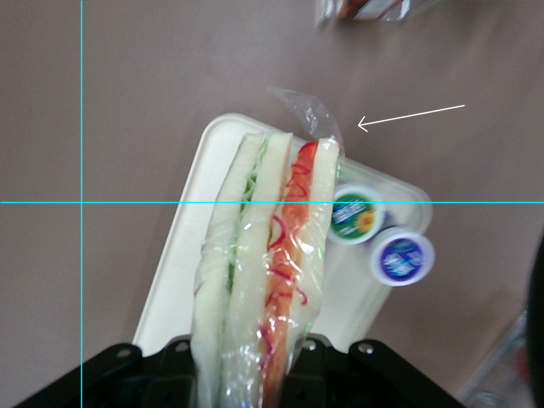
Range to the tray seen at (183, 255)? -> 15.1 inches
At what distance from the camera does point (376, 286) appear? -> 15.5 inches
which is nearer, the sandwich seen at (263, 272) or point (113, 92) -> the sandwich seen at (263, 272)
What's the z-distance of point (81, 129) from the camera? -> 13.8 inches
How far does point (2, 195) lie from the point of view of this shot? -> 14.6 inches
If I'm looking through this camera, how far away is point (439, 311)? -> 16.0 inches
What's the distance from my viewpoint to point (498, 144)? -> 13.8 inches
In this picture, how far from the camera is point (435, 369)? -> 16.8 inches
